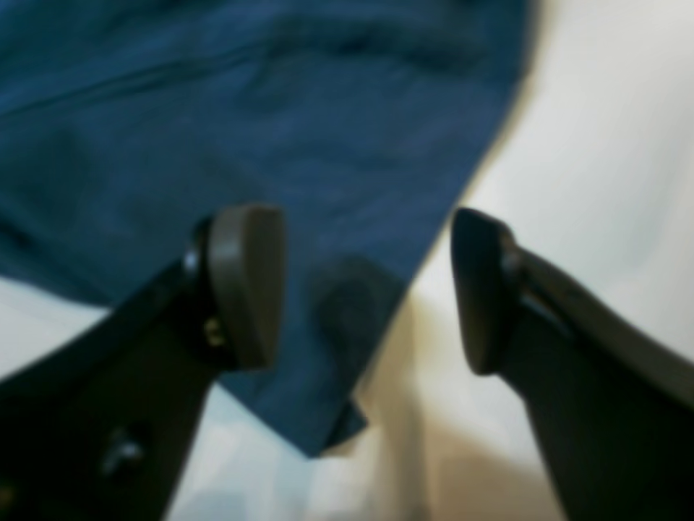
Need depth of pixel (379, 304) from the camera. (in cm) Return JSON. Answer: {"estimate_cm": 14.4}
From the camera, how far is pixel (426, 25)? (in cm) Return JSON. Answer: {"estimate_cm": 14.1}
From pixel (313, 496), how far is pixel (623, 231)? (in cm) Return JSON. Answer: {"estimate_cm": 15.6}
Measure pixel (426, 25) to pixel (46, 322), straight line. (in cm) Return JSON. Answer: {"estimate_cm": 16.9}
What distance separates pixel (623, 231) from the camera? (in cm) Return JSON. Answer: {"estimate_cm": 14.9}
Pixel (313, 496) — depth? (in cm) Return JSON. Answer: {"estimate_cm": 14.6}
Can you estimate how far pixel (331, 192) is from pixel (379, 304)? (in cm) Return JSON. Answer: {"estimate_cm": 4.4}
